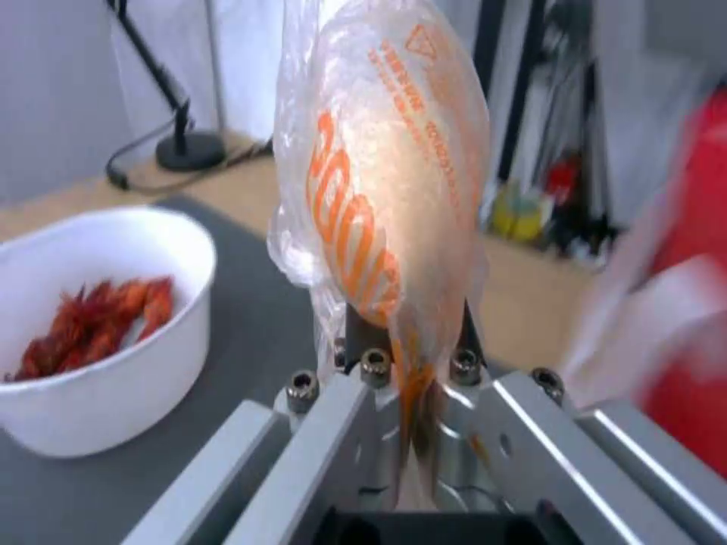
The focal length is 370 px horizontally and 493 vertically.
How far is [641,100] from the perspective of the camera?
7.477 feet

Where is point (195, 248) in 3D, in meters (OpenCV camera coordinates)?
(-0.198, -0.019, 0.424)

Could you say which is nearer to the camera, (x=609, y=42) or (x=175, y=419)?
(x=175, y=419)

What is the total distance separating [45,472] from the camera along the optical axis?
0.325 m

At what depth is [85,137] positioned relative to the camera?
1009 millimetres

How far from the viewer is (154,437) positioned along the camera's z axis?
356 millimetres

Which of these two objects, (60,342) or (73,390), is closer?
(73,390)

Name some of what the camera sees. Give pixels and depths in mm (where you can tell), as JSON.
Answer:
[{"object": "small bag", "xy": [386, 174]}, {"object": "white bowl", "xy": [144, 393], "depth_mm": 323}]

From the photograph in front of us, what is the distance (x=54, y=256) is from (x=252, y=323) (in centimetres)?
22.3

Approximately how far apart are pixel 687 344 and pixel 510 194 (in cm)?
85.6

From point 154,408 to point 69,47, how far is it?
38.57 inches

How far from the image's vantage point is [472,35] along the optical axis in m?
0.814

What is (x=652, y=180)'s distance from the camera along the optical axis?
2362mm

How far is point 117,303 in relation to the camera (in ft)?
1.398

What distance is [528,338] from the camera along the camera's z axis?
0.486m

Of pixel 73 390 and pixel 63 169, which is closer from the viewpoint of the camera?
pixel 73 390

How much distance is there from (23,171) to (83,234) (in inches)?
26.94

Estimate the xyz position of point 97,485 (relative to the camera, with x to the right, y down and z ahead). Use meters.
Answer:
(-0.238, 0.143, 0.322)
